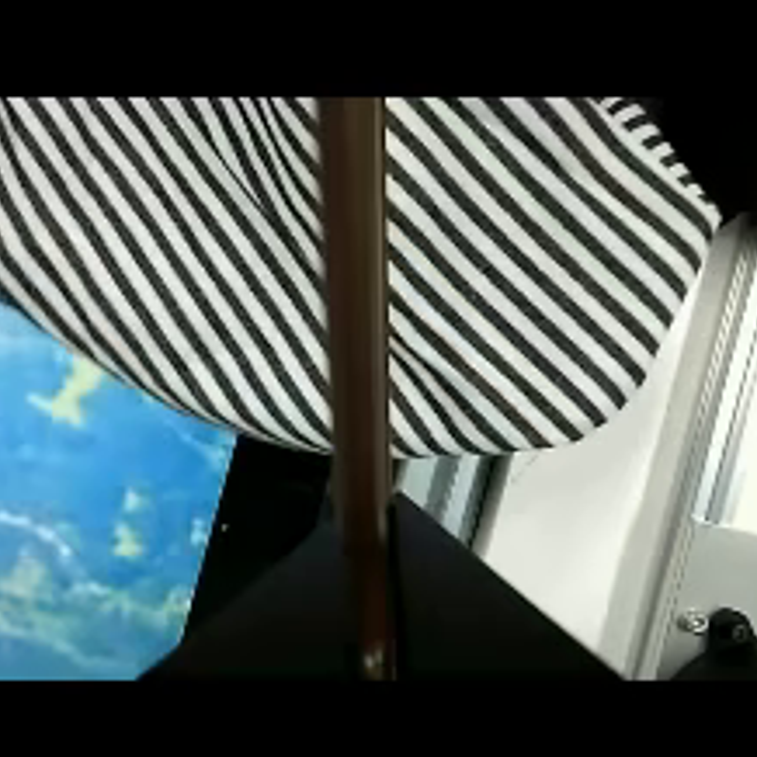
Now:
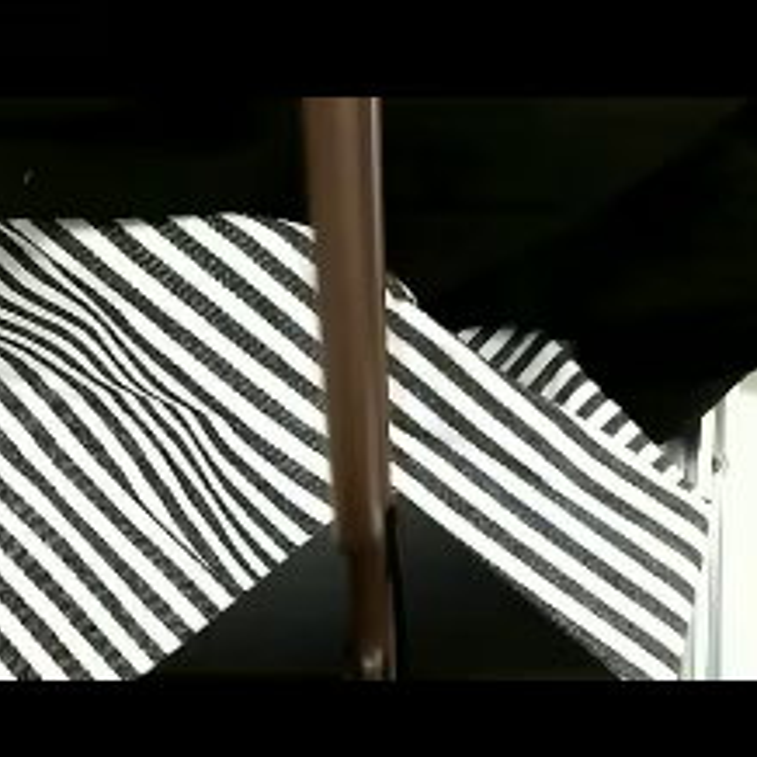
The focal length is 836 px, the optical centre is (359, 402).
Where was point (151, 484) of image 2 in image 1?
[229, 139]
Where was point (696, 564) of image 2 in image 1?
[691, 264]
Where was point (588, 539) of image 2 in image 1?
[592, 224]
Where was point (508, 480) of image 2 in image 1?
[529, 162]
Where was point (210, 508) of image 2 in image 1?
[272, 158]
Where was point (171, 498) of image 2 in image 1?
[244, 153]
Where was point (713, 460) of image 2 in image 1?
out of view
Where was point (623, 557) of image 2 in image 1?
[622, 244]
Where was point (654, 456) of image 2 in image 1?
[679, 172]
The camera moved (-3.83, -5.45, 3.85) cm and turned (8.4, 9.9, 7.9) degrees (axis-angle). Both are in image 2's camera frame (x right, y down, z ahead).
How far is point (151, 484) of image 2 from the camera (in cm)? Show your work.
Match in image 1: (229, 139)
Lens distortion: small
Corrected for the turn = (229, 139) rotated by (-8.4, -9.9, -7.9) degrees = (55, 290)
Disparity in y = 290 - 484 = -194 px
Pixels from centre = 290 - 402 = -112 px
Depth = (focal length * move down - pixels from centre * move ahead) / disparity = (836 * (-5.45) - (-112) * 3.85) / (-194) = (-4556.2 - (-431.2)) / (-194) = -4125 / (-194) = 21.3 cm
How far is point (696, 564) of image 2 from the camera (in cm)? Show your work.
Match in image 1: (691, 264)
Lens distortion: small
Corrected for the turn = (691, 264) rotated by (-8.4, -9.9, -7.9) degrees = (517, 360)
Disparity in y = 360 - 564 = -204 px
Pixels from centre = 360 - 402 = -42 px
Depth = (focal length * move down - pixels from centre * move ahead) / disparity = (836 * (-5.45) - (-42) * 3.85) / (-204) = (-4556.2 - (-161.7)) / (-204) = -4394.5 / (-204) = 21.5 cm
